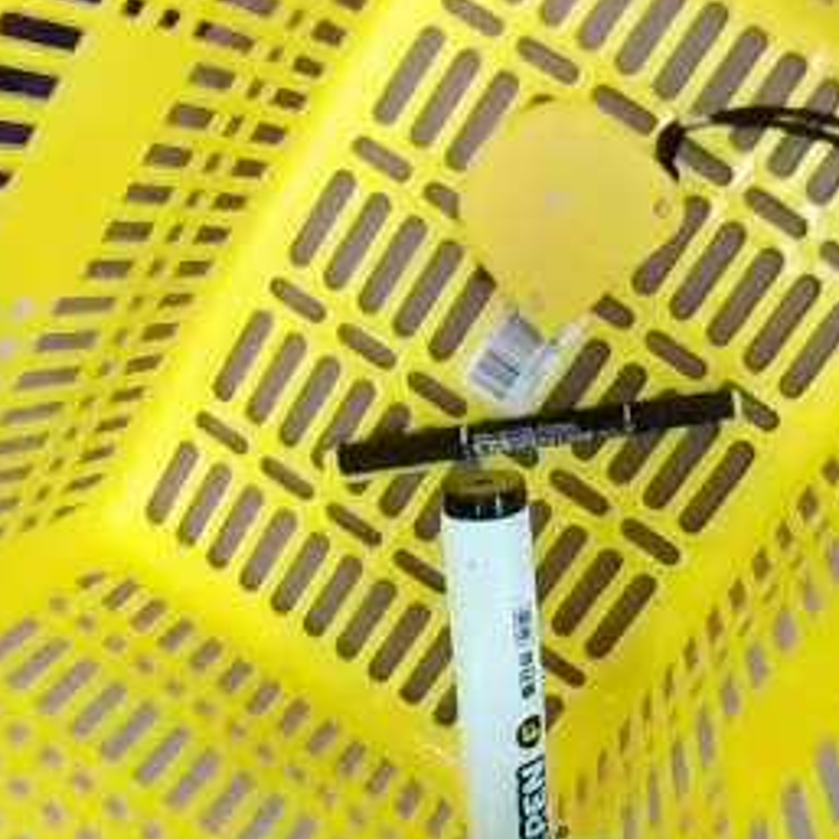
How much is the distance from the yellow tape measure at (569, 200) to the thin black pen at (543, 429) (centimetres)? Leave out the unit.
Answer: 7.2
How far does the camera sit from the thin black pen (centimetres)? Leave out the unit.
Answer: 36.3
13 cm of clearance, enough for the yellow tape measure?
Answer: Yes
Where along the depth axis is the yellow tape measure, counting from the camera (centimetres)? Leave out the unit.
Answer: 32.8
